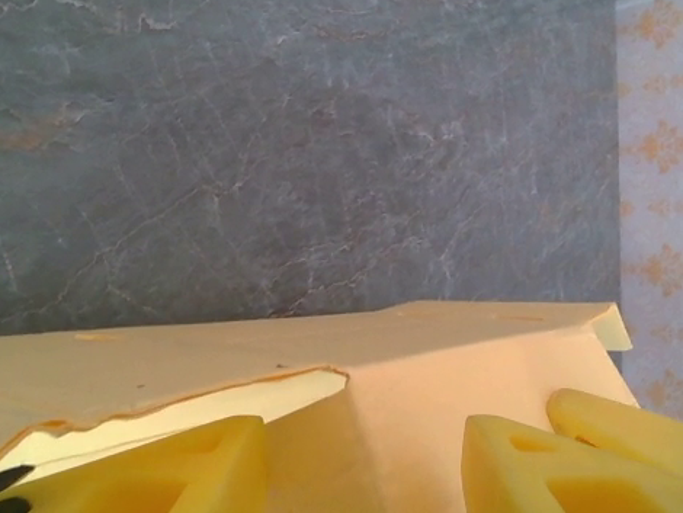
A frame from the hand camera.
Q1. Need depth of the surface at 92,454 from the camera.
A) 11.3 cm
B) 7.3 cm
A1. B)

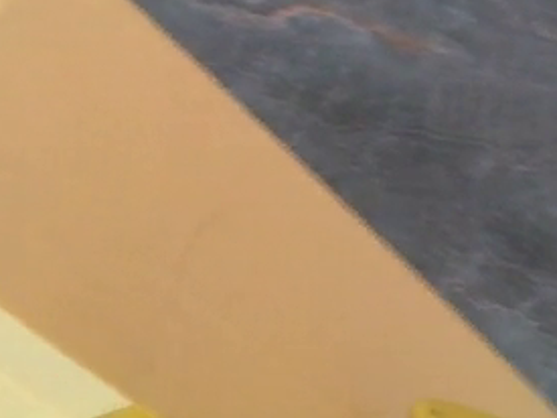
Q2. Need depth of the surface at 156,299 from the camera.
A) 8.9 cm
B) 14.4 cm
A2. A)

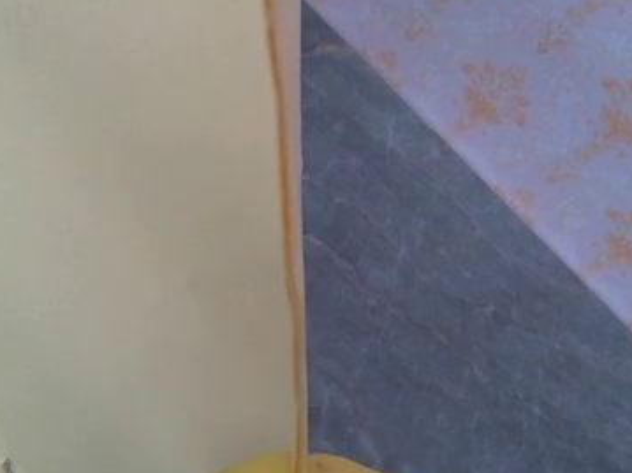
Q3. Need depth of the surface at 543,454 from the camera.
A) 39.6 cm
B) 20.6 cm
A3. A)

